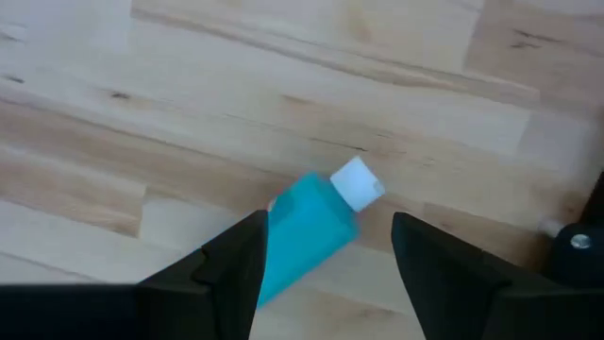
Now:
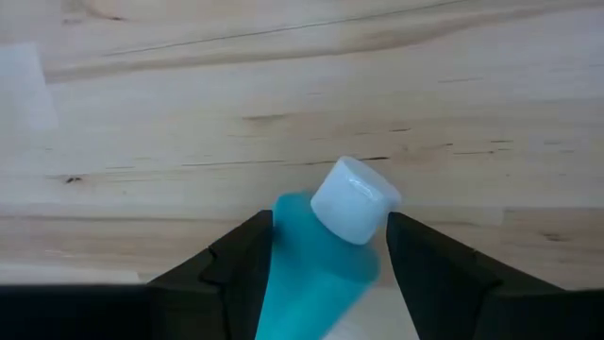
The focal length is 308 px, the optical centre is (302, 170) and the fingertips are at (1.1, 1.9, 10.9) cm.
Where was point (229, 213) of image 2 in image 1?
[253, 161]
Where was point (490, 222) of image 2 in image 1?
[416, 209]
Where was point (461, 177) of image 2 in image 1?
[407, 175]
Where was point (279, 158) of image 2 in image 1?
[298, 130]
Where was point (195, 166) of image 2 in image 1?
[234, 118]
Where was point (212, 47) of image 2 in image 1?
[269, 39]
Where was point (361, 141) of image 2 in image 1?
[354, 135]
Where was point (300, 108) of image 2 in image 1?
[322, 101]
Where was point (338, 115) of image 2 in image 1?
[345, 114]
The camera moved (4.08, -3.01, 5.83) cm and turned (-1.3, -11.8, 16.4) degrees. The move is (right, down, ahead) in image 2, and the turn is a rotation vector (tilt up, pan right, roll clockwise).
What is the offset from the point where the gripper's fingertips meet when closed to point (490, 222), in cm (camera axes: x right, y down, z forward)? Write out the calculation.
Same point in image 1: (416, 209)
Lens distortion: small
Without the rotation = (416, 209) rotated by (1.3, 11.8, -16.4) degrees = (501, 159)
Disparity in y = 159 - 222 = -63 px
Pixels from centre = 159 - 170 = -11 px
Depth = (focal length × move down - pixels from centre × move ahead) / disparity = (308 × (-3.01) - (-11) × 5.83) / (-63) = (-927.08 - (-64.13)) / (-63) = -862.95 / (-63) = 13.7 cm
Right of the camera = (x - centre x) × depth / focal length = (490 - 302) × 13.7 / 308 = 8.4 cm
Down from the camera = (y - centre y) × depth / focal length = (222 - 170) × 13.7 / 308 = 2.3 cm
Offset = (right, down, depth) - fingertips = (8.4, 2.3, 13.7) - (1.1, 1.9, 10.9) = (7.3, 0.4, 2.8) cm
If I closed now, would that point be between the fingertips? no
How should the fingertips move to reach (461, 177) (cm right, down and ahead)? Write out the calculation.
Same point in image 1: (407, 175)
Lens distortion: small
Without the rotation = (407, 175) rotated by (1.3, 11.8, -16.4) degrees = (479, 126)
Disparity in y = 126 - 177 = -51 px
Pixels from centre = 126 - 170 = -44 px
Depth = (focal length × move down - pixels from centre × move ahead) / disparity = (308 × (-3.01) - (-44) × 5.83) / (-51) = (-927.08 - (-256.52)) / (-51) = -670.56 / (-51) = 13.1 cm
Right of the camera = (x - centre x) × depth / focal length = (461 - 302) × 13.1 / 308 = 6.8 cm
Down from the camera = (y - centre y) × depth / focal length = (177 - 170) × 13.1 / 308 = 0.3 cm
Offset = (right, down, depth) - fingertips = (6.8, 0.3, 13.1) - (1.1, 1.9, 10.9) = (5.7, -1.6, 2.2) cm
If I closed now, would that point be between the fingertips? no
